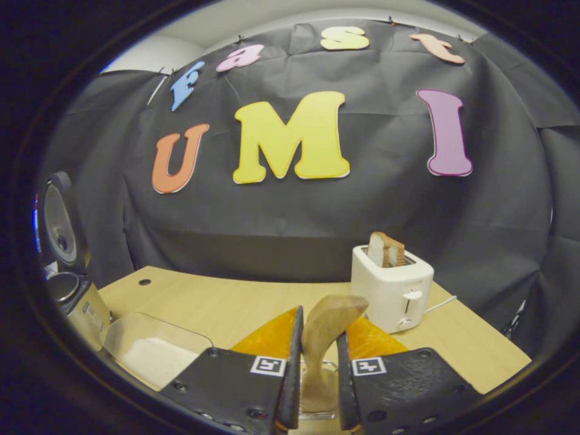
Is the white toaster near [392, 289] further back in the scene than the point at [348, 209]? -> No
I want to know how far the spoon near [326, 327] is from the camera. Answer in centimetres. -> Approximately 7.7 centimetres.
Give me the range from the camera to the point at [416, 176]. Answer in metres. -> The camera is 0.410 metres from the point at [416, 176].
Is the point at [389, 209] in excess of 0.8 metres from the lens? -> No
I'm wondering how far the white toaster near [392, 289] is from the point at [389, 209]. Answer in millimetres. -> Just about 263 millimetres.
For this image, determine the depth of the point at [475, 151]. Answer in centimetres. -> The depth is 31.9 centimetres.
